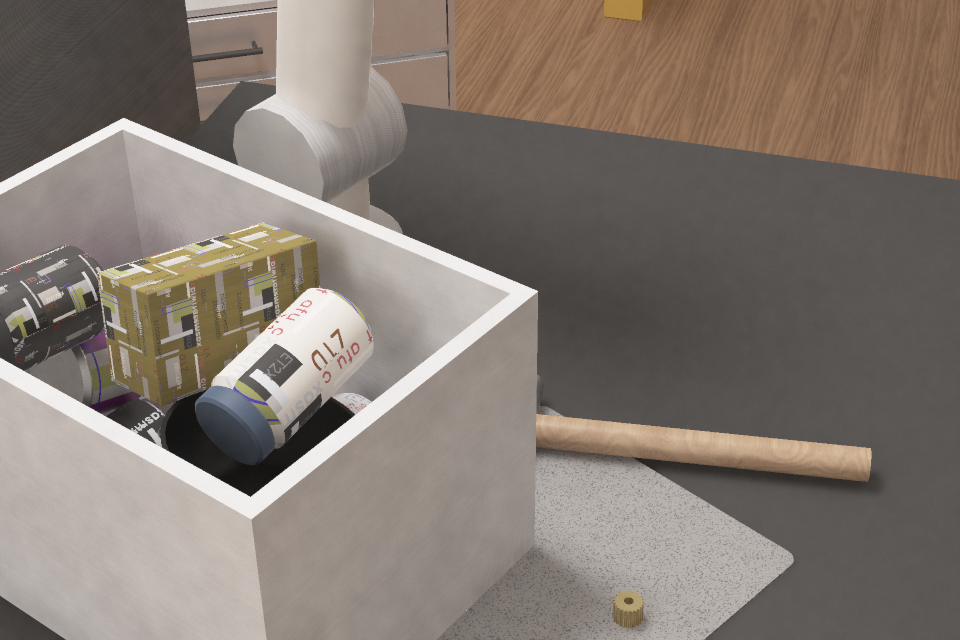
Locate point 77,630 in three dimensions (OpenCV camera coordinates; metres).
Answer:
(-0.264, 0.204, 1.055)

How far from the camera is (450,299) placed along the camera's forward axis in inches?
41.36

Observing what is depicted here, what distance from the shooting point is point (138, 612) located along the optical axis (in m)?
0.985

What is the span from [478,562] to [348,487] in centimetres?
19.5

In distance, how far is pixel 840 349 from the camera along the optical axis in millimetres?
1328

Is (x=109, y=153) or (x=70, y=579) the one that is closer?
(x=70, y=579)

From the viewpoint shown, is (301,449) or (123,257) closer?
(301,449)

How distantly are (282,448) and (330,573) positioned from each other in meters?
0.144

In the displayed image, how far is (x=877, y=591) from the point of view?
1105 mm

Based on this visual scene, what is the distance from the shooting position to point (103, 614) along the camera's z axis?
101.8 centimetres

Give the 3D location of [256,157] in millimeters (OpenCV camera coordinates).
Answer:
(-185, -134, 1330)

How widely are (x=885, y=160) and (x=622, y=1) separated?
85.1 centimetres

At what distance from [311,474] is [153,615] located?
0.172 m

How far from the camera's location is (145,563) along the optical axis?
947 millimetres

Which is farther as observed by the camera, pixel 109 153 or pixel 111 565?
pixel 109 153

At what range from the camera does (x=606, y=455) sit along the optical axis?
1.220m

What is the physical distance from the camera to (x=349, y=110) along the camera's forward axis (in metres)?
1.300
